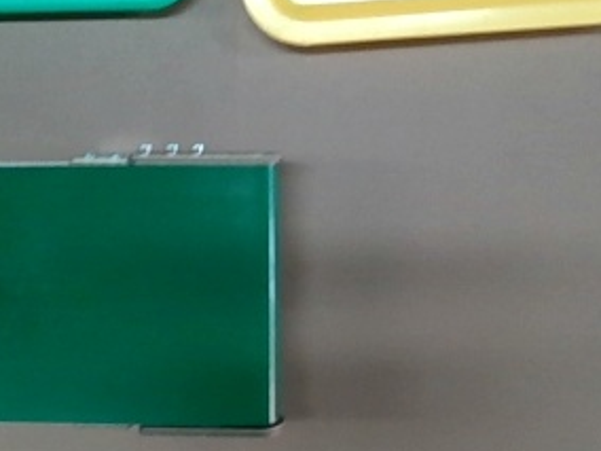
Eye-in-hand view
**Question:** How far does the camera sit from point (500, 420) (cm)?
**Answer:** about 53.0 cm

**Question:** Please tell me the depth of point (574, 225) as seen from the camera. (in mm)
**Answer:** about 508 mm

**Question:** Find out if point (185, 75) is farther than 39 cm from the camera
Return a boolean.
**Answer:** true

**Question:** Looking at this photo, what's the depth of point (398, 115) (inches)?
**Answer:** about 19.7 in

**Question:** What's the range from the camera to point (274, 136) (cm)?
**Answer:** about 50.6 cm

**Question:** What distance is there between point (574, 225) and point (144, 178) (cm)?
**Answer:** about 26.3 cm

